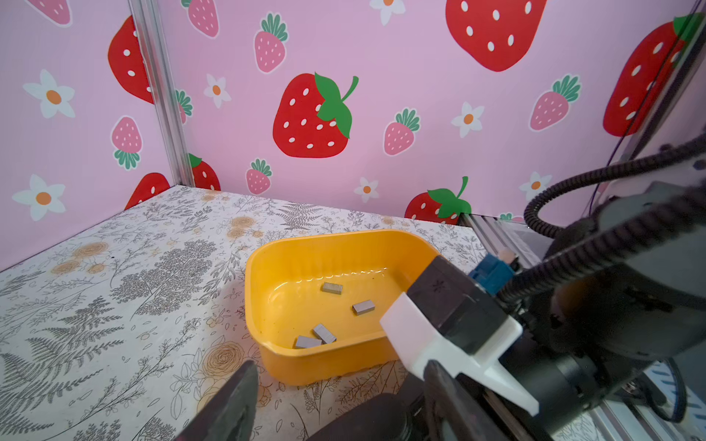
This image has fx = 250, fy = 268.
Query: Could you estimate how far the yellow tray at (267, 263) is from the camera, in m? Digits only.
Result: 0.314
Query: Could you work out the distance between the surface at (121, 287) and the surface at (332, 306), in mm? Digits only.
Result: 277
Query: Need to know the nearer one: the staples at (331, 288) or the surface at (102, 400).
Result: surface at (102, 400)
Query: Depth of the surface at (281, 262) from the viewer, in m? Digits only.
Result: 0.330
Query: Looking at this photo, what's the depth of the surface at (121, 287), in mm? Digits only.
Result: 322
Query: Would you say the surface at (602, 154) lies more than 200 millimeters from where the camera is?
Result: yes
